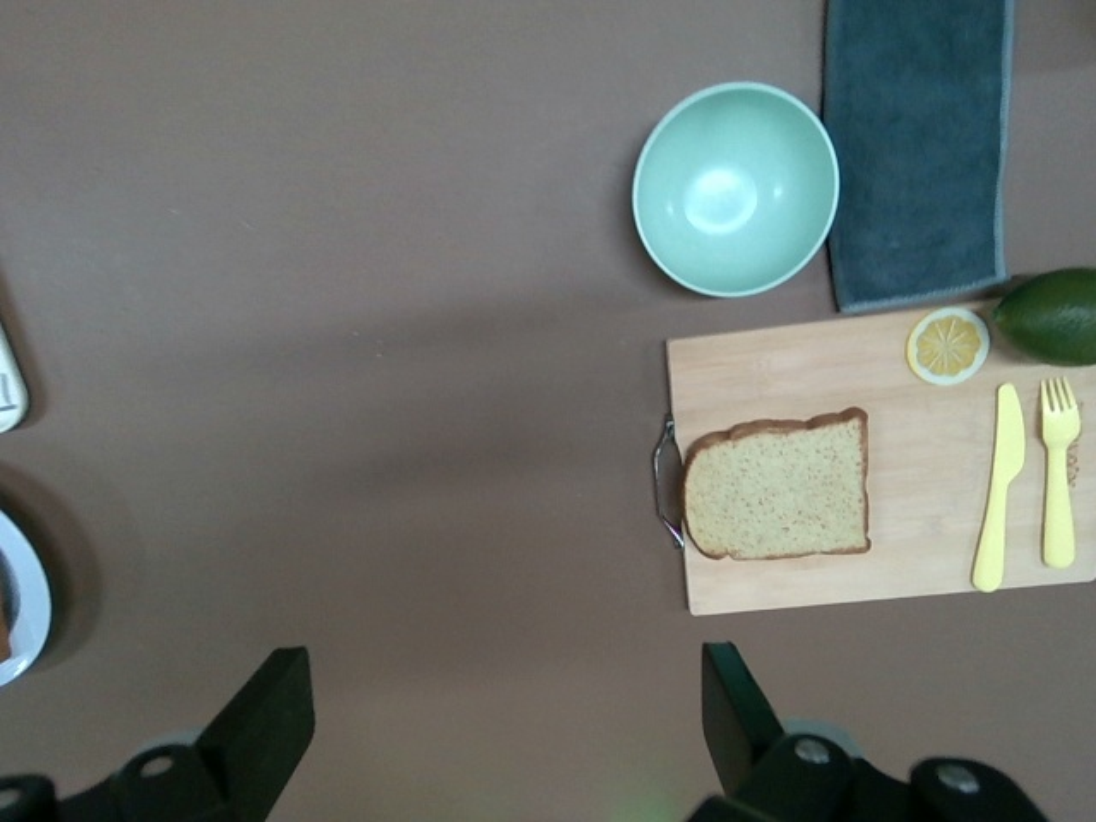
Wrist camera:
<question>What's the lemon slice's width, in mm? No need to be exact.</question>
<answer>The lemon slice: about 57 mm.</answer>
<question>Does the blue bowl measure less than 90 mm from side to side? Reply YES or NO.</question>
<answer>NO.</answer>
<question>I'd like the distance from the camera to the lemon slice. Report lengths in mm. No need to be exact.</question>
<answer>487 mm, roughly.</answer>
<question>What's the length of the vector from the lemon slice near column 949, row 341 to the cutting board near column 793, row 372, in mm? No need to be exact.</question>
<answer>Estimated: 114 mm.</answer>
